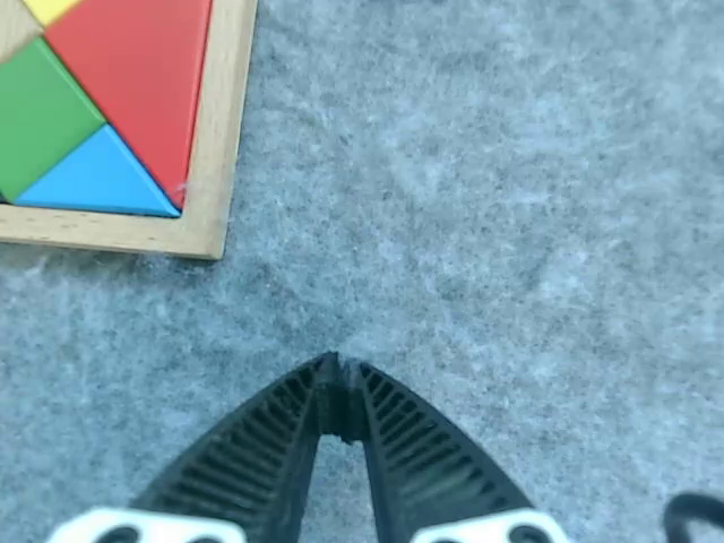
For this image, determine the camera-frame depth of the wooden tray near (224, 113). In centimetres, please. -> Around 14 centimetres.
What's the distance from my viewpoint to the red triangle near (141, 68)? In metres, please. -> 0.14 metres or so.
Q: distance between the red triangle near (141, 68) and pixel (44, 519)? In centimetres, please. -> They're about 12 centimetres apart.
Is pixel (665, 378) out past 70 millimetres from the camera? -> yes
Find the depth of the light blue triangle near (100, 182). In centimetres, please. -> 14 centimetres.
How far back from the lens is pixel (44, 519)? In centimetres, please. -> Around 13 centimetres.
